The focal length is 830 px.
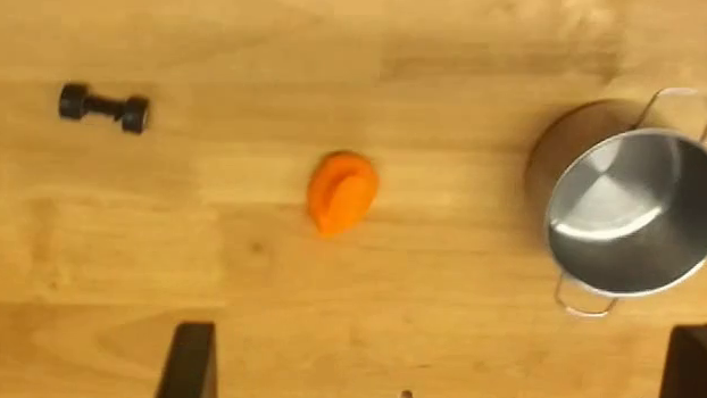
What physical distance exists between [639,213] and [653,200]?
0.034ft

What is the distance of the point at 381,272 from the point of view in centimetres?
54.4

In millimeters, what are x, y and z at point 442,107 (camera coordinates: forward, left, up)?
(501, -51, 53)

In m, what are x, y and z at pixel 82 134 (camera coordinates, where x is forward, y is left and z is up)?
(0.508, 0.168, 0.040)

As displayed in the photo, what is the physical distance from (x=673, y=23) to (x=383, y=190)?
0.185m

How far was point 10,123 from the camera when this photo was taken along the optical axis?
507 millimetres

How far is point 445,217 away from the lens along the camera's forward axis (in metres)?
0.528

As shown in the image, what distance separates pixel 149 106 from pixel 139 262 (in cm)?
10.8

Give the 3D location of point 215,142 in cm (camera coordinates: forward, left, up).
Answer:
(50.9, 8.5, 3.4)

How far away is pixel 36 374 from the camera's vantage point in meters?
0.580

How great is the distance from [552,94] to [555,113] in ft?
0.036

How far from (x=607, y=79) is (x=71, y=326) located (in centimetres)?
38.1

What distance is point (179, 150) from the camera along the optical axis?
0.512m

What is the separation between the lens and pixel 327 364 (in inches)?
22.54

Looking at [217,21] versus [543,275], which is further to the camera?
[543,275]

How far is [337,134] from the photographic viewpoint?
0.507 meters

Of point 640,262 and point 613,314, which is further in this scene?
point 613,314

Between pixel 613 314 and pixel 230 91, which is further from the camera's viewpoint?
pixel 613 314

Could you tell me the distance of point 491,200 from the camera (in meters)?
0.523

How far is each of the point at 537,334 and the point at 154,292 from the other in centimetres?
25.8

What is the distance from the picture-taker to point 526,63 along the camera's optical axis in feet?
1.616
